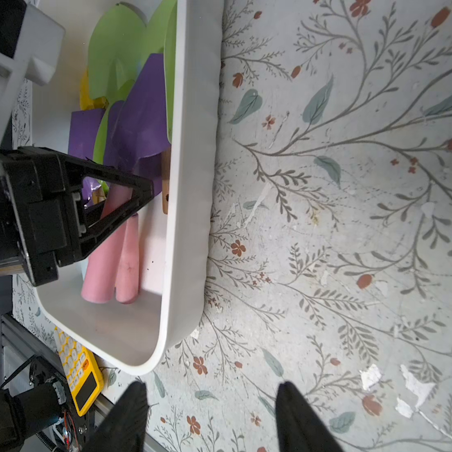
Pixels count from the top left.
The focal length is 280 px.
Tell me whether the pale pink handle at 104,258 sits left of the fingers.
yes
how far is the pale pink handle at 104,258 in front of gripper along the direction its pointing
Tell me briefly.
6.6 inches forward.
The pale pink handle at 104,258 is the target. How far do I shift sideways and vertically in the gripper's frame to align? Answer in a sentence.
Move the gripper 4.2 inches left and 1.8 inches down.
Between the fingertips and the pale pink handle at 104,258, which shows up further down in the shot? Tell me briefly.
The fingertips are further down in the shot.
